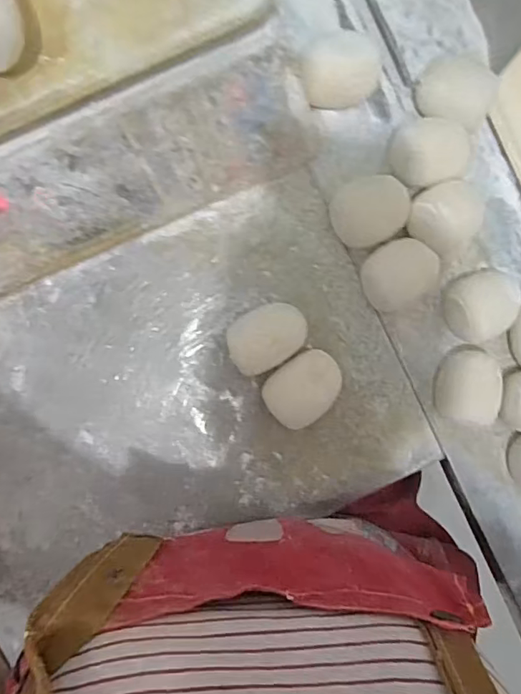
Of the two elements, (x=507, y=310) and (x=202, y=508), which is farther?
(x=202, y=508)

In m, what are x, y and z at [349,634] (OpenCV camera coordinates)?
(0.050, 0.163, 0.281)

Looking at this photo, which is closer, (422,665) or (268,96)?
(422,665)

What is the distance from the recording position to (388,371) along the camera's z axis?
0.466 meters

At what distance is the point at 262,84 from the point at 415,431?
31.2cm

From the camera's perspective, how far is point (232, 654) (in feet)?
0.883

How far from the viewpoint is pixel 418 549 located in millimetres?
492

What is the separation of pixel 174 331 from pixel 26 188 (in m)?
0.154

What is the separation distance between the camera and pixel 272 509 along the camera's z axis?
1.554 feet

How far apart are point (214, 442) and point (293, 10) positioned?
0.380 m

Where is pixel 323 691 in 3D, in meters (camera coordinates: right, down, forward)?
(0.032, 0.176, 0.253)

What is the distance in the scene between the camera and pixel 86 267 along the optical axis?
0.479m

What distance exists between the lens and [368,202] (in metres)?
0.446

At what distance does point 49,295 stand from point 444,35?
40.3cm

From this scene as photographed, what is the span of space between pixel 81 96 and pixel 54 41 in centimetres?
3.9

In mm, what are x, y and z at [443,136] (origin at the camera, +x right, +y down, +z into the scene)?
(153, -173, 441)

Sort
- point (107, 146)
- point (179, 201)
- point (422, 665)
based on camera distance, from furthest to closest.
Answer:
point (179, 201) → point (107, 146) → point (422, 665)

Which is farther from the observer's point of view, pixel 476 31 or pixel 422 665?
pixel 476 31

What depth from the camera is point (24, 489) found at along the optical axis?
1.585 feet

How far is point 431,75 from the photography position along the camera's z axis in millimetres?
436

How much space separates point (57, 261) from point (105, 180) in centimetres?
8.4

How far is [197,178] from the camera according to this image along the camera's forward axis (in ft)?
1.461

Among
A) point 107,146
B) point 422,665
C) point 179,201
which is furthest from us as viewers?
point 179,201
